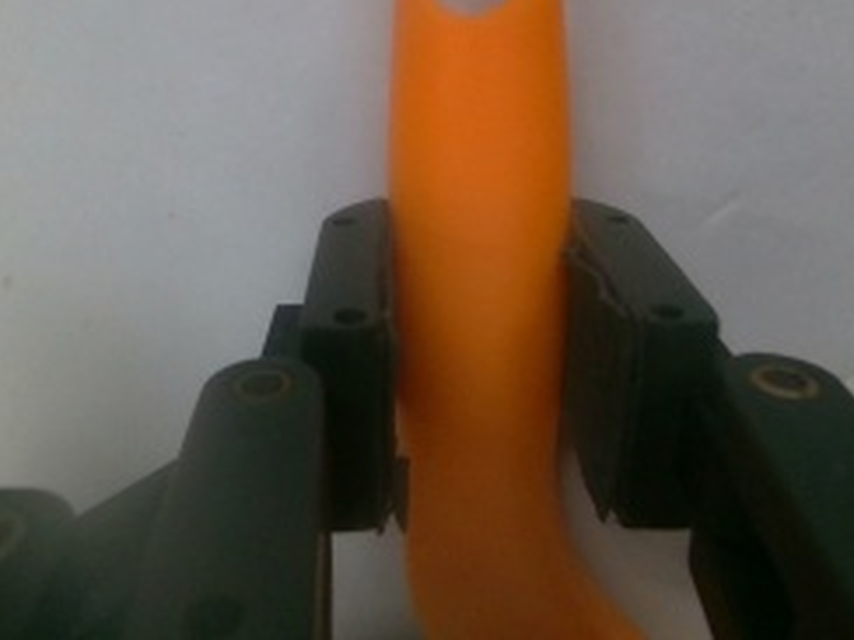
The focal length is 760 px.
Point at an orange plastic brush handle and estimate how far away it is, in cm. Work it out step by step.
Location: (481, 113)
Edges: (395, 240), (569, 220)
Apparent size = sqrt((569 - 395)**2 + (240 - 220)**2) = 175 px
True size ~ 2.0 cm
Depth = focal length * true size / apparent size = 760 * 2.0 / 175 = 8.7 cm
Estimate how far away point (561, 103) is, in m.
0.09
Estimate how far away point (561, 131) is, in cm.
8.7
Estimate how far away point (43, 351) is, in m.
0.12
